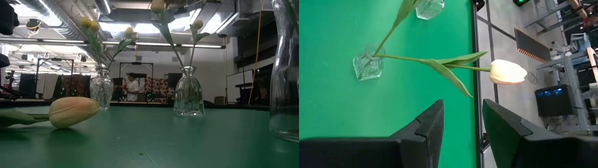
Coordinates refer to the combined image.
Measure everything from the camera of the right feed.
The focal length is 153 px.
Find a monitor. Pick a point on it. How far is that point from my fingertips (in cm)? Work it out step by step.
Where the fingertips would meet: at (462, 109), depth ≈ 10.9 cm
Monitor: at (553, 100), depth ≈ 233.1 cm
Forward = object depth - fingertip depth = 233.1 - 10.9 = 222.2 cm
Right of the fingertips ≈ 162.7 cm
Down from the fingertips ≈ 25.4 cm
Distance = √(forward² + right² + down²) = √(222.2² + 162.7² + 25.4²) = 276.6 cm
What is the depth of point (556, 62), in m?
2.59
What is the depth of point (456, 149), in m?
0.48
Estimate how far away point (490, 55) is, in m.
2.08
